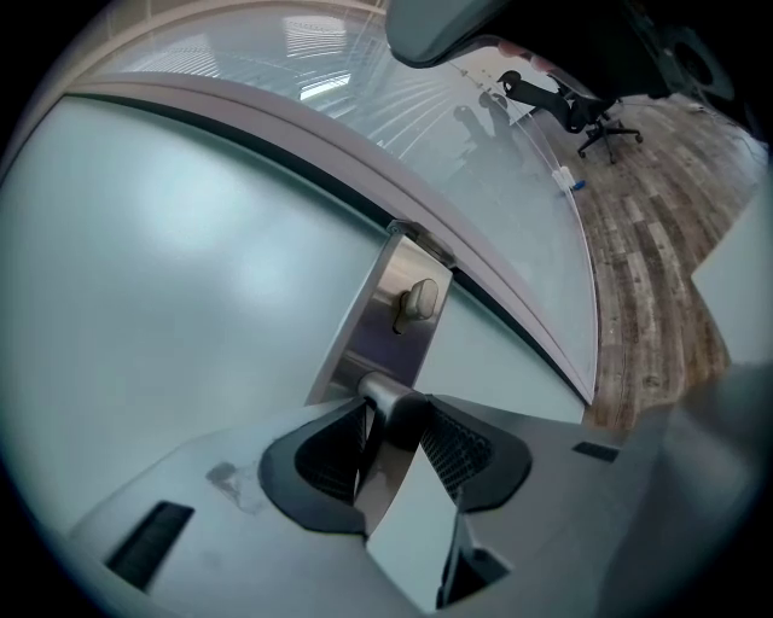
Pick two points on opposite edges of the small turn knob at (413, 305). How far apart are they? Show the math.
Actual size: about 2.3 cm
Endpoints: (402, 302), (434, 312)
Apparent size = sqrt((434 - 402)^2 + (312 - 302)^2) = 34 px
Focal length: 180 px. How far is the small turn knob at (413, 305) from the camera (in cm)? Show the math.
Distance = focal length * actual size / apparent size = 180 * 2.3 / 34 = 12.2 cm
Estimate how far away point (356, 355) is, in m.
0.117
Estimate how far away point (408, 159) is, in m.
0.229
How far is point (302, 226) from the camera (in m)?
0.164
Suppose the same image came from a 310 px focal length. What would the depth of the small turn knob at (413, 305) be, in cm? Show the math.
Distance = focal length * actual size / apparent size = 310 * 2.3 / 34 = 21.0 cm
